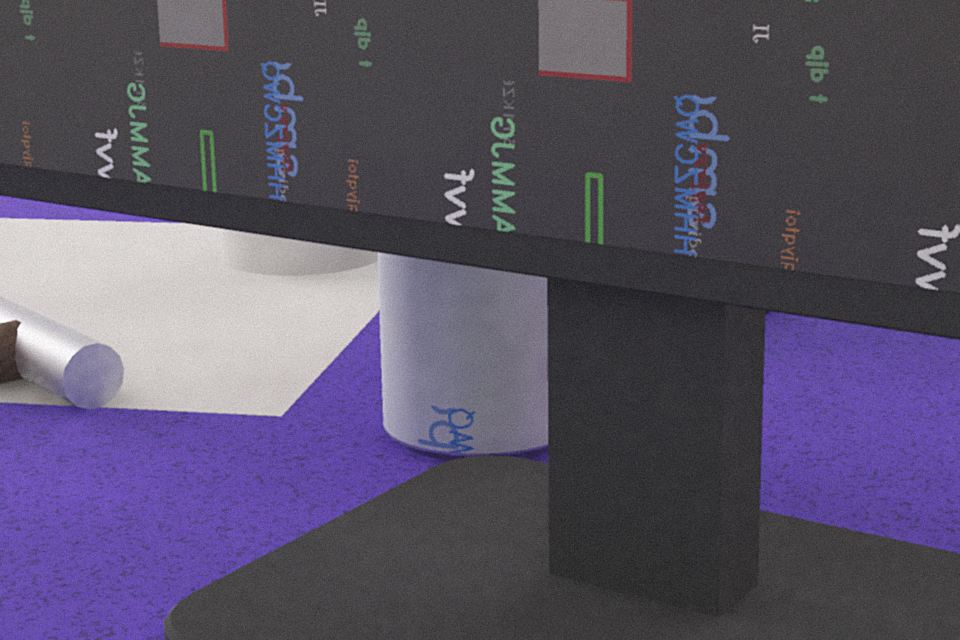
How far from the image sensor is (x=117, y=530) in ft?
1.895

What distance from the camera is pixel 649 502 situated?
488 millimetres

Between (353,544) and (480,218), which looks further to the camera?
(353,544)

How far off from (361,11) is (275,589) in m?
0.167

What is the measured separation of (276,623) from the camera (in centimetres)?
48.6

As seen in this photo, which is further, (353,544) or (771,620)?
(353,544)

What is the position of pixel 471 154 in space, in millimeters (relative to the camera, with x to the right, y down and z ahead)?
(-2, -45, 482)

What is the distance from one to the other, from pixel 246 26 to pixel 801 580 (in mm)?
228

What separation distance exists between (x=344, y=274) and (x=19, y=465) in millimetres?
287

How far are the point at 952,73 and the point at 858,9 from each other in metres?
0.027

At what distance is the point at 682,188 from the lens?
447 millimetres

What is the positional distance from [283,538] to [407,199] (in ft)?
0.438

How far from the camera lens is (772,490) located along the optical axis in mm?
602

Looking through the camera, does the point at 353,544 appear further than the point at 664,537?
Yes

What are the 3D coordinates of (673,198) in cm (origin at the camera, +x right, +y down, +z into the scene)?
(4.9, -3.1, 45.0)

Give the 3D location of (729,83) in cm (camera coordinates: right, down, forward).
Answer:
(6.1, -5.8, 43.3)

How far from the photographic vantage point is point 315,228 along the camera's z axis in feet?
1.708

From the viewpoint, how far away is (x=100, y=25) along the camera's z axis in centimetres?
55.0

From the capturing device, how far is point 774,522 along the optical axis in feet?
1.801

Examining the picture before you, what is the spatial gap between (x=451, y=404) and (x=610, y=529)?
137 millimetres

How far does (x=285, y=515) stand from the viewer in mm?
588
